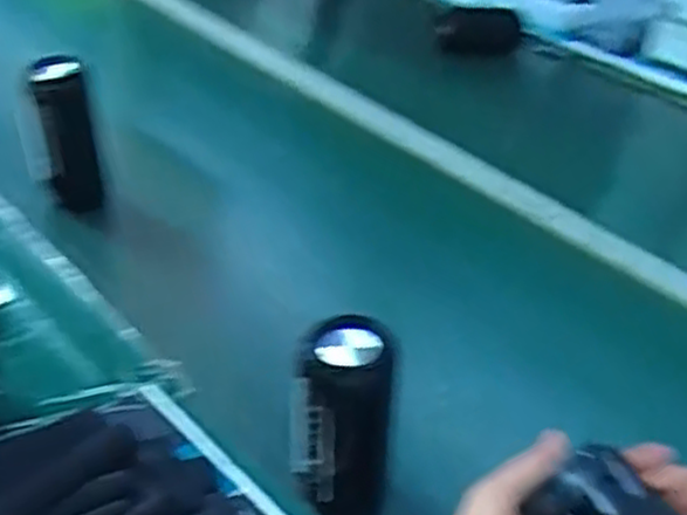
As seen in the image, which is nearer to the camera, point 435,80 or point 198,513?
point 198,513

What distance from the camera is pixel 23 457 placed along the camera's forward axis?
56.2cm

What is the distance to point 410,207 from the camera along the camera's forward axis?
3.438ft

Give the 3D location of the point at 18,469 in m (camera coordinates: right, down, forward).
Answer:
(-0.200, 0.132, 0.546)

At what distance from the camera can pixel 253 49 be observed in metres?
1.35

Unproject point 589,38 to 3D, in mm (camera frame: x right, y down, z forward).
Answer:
(402, -355, 1448)

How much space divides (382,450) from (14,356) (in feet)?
1.05

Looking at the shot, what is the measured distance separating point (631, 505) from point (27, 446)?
389mm

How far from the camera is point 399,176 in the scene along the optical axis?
107.7cm

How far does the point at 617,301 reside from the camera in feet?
2.87

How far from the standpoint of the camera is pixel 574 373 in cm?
93.0

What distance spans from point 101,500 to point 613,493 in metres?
0.32

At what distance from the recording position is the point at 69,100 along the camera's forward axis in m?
0.86

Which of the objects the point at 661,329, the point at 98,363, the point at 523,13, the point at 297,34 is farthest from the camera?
the point at 297,34

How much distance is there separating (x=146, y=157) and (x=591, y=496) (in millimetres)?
993

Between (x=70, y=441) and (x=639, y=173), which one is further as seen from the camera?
(x=639, y=173)

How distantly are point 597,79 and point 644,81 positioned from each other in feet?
0.24

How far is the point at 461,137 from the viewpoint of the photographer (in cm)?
148.9

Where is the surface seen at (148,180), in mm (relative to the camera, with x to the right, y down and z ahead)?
(-274, -105, 1284)

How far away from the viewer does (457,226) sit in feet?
3.30

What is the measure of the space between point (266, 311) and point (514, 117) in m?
0.67

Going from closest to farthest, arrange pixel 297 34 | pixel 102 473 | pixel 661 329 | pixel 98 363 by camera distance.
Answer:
pixel 102 473, pixel 98 363, pixel 661 329, pixel 297 34

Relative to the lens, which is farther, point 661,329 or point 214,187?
point 214,187
